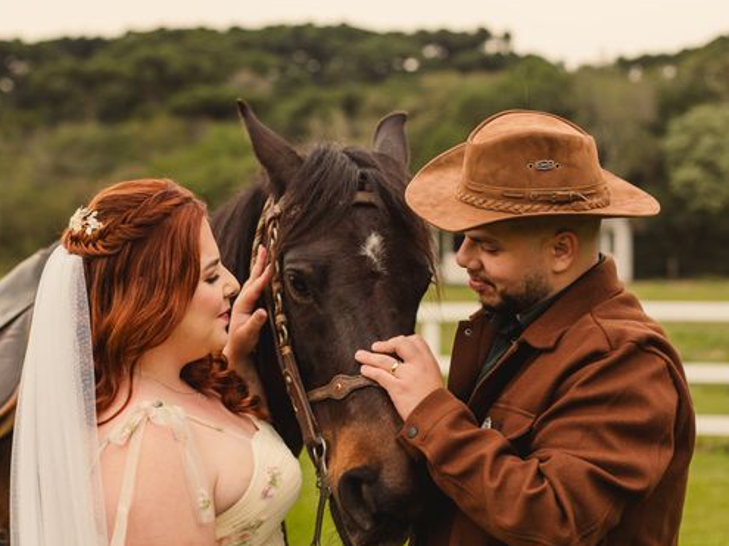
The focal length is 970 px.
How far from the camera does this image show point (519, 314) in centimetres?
209

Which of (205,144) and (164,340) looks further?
(205,144)

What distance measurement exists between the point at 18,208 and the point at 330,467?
47.1 meters

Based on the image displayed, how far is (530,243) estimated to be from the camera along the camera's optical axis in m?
2.00

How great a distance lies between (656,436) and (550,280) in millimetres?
396

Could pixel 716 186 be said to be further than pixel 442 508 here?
Yes

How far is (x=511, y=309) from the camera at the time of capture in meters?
2.09

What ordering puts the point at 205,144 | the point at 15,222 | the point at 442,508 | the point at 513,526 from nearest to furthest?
1. the point at 513,526
2. the point at 442,508
3. the point at 15,222
4. the point at 205,144

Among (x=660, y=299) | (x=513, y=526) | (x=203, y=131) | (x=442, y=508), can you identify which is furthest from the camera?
(x=203, y=131)

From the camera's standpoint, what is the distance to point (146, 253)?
1.98 m

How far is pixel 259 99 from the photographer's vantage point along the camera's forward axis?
71.5m

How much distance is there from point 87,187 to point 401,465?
163ft

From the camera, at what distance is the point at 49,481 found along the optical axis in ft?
6.38

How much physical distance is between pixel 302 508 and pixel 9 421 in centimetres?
412

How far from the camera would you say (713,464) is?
821 cm

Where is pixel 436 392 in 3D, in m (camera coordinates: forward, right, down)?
(1.95, 0.15, 0.24)

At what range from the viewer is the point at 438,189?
7.18 feet

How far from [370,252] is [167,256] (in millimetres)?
547

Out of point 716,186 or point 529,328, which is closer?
point 529,328

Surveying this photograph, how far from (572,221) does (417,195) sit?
371 mm

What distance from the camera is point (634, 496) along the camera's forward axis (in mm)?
1770

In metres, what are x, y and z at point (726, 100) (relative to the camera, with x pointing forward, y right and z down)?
(53.31, 19.68, -9.35)

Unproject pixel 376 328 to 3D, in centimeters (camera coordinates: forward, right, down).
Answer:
(224, 3, 13)
